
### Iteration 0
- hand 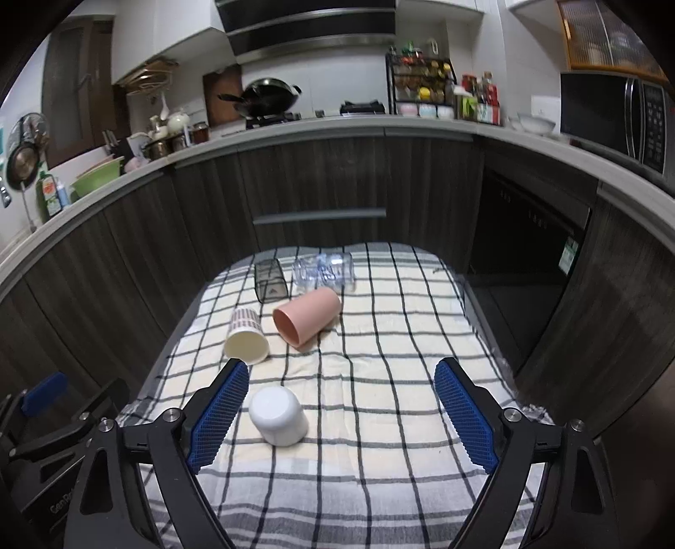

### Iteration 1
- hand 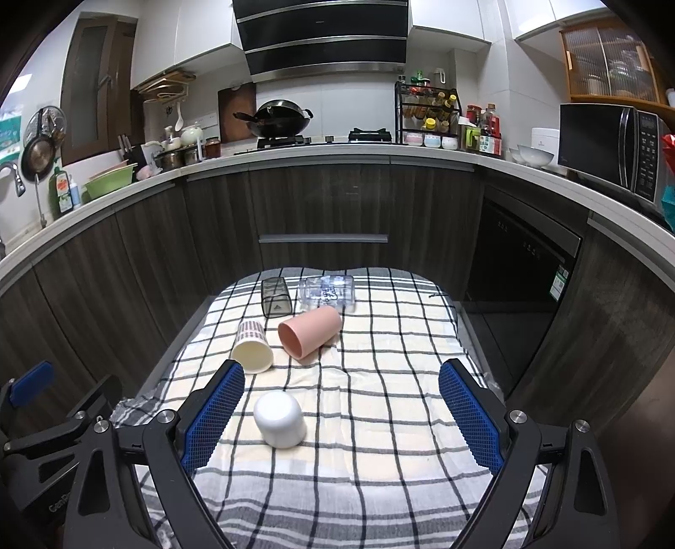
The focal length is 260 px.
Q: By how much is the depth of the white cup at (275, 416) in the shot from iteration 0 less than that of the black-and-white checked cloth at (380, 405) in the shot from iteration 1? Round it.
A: 11 cm
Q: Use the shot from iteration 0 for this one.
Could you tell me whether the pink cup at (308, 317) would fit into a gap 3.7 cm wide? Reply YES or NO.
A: NO
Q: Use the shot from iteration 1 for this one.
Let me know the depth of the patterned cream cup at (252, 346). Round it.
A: about 41 cm
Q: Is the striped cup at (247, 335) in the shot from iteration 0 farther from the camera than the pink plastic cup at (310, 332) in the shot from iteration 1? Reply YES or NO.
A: NO
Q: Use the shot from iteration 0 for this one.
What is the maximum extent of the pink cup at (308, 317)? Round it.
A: about 12 cm
